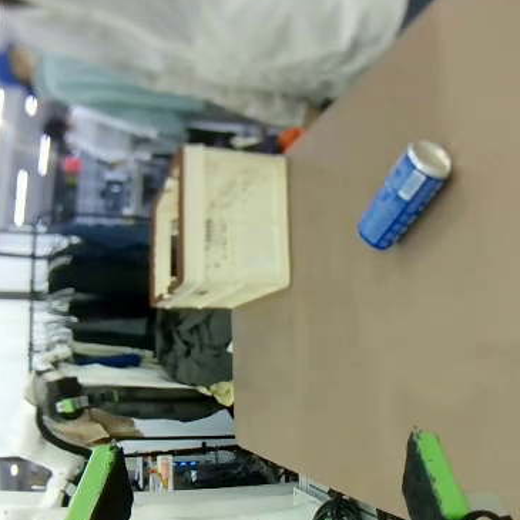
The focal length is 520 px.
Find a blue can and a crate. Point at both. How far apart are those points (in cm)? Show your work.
Blue can: pixel (420, 173), depth ≈ 48.7 cm
Crate: pixel (221, 221), depth ≈ 88.7 cm
Offset in the image plane ≈ 22.1 cm
Depth offset = 88.7 − 48.7 = 40.0 cm
Total distance = √(offset in the image plane² + depth offset²) = √(22.1² + 40.0²) = 45.7 cm
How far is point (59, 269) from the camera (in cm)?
198.4
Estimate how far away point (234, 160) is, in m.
0.901
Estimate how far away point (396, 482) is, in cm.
57.4
